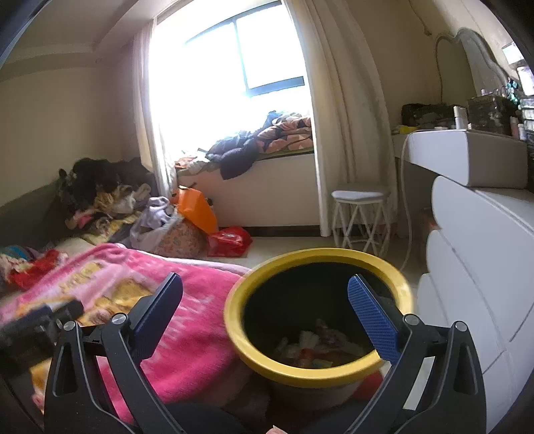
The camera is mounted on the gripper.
**longest dimension the orange bag at pixel [196, 206]
[mm] Leave out the unit.**
489

**Which is the more faraway one, the bed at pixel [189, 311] or the yellow-rimmed trash bin?**
bed

